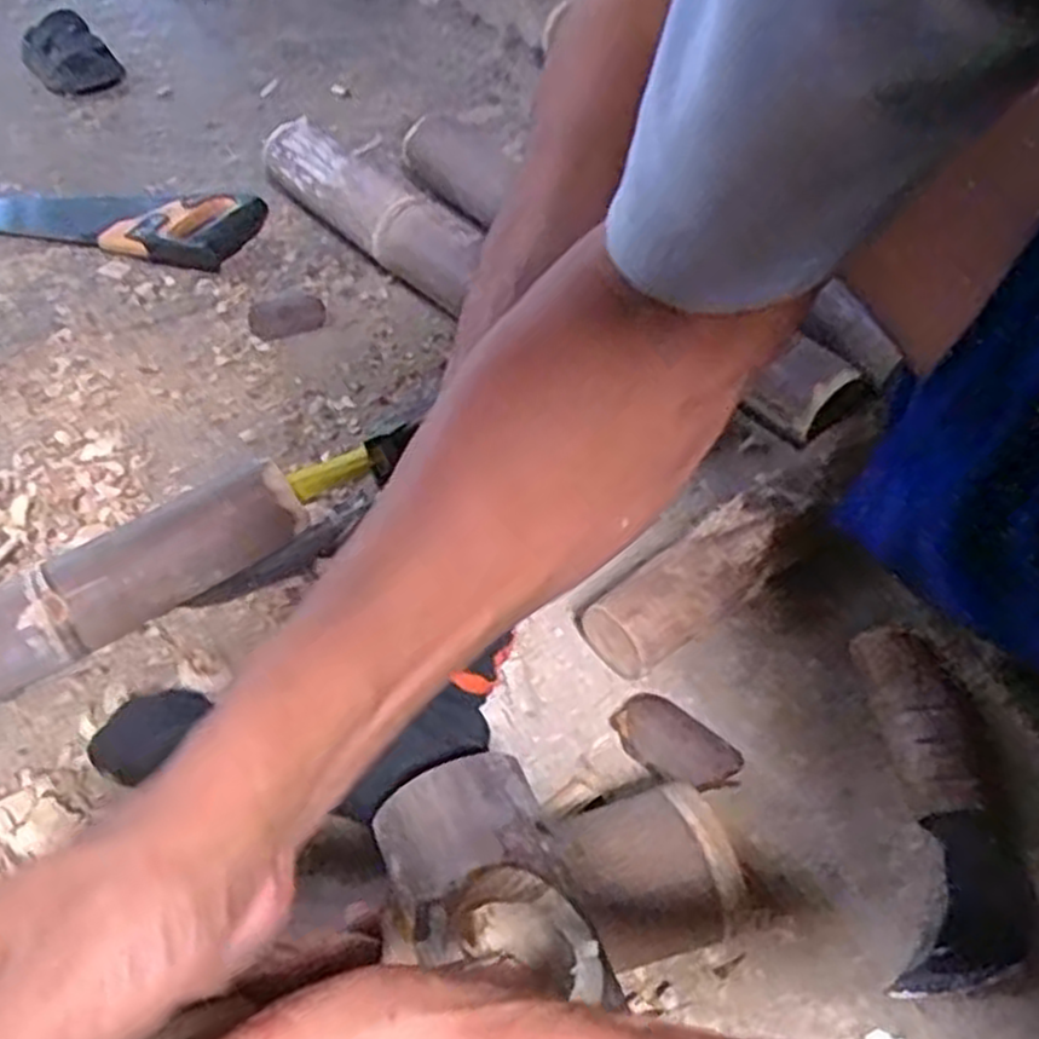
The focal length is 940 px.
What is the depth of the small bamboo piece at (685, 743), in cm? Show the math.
Opposite edges: (619, 707), (729, 786)
Real size ~ 8.3 cm
Apparent size = sqrt((729 - 619)**2 + (786 - 707)**2) = 135 px
Depth = focal length * real size / apparent size = 940 * 8.3 / 135 = 57.8 cm
